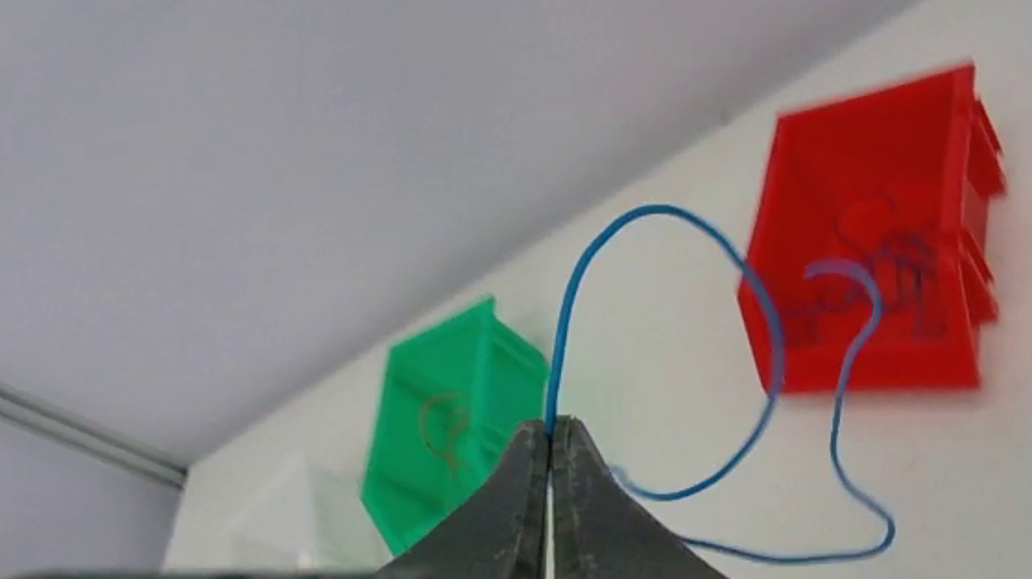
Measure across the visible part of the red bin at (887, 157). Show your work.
Physical size ≈ 12.9 cm
Edge pixels: (753, 231), (986, 226)
Size in pixels = √((986 - 753)² + (231 - 226)²) = 233 px
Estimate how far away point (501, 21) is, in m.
0.62
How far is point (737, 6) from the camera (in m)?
0.63
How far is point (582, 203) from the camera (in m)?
0.76
